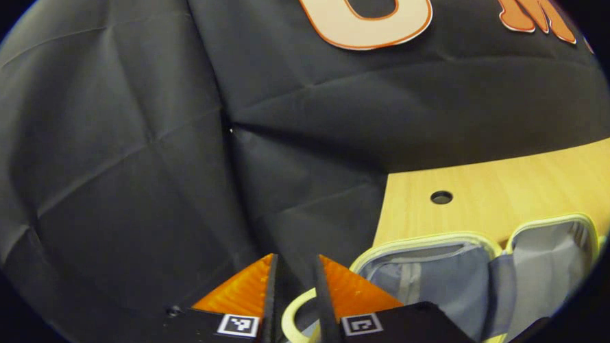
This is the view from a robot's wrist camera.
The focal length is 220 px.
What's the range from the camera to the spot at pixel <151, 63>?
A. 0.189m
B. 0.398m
B
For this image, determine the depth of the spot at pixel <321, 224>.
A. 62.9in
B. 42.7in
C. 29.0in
C
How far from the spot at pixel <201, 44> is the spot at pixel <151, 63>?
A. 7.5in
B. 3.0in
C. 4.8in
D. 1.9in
A
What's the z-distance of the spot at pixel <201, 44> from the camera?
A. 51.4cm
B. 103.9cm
A
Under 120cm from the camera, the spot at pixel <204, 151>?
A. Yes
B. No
A
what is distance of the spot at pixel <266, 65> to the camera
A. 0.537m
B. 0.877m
A
